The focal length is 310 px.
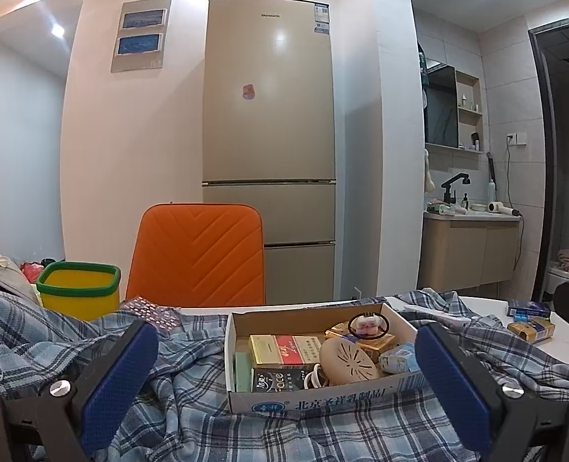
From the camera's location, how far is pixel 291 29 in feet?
3.538

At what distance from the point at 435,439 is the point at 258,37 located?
132.0 cm

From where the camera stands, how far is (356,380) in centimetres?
28.3

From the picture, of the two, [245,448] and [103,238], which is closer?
[245,448]

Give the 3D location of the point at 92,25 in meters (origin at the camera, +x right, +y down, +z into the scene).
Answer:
(-1.205, -1.297, 1.308)

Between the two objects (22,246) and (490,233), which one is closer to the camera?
(490,233)

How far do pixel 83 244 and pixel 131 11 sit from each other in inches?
57.61

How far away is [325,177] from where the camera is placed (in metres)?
1.199

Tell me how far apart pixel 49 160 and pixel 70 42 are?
4.287ft

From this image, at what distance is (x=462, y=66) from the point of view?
1789mm

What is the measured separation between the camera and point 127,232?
1.565 metres

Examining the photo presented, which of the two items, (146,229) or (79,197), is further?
(79,197)

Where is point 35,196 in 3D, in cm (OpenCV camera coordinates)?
(-257.6, -37.1, 238.5)

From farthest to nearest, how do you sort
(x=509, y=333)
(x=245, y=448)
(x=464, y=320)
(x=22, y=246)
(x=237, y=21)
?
1. (x=22, y=246)
2. (x=237, y=21)
3. (x=464, y=320)
4. (x=509, y=333)
5. (x=245, y=448)

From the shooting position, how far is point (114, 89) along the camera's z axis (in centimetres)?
142.2

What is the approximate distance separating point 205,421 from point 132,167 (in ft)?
5.180

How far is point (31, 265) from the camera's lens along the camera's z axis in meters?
2.084

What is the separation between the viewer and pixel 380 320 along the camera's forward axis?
400 mm

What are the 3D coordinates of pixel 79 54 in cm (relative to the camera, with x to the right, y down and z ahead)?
(-125.9, -108.9, 133.0)

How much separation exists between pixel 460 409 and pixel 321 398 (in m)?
0.226

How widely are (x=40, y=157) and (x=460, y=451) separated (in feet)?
12.000

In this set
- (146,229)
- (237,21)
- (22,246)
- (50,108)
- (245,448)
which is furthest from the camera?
(50,108)

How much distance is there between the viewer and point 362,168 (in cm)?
152.5
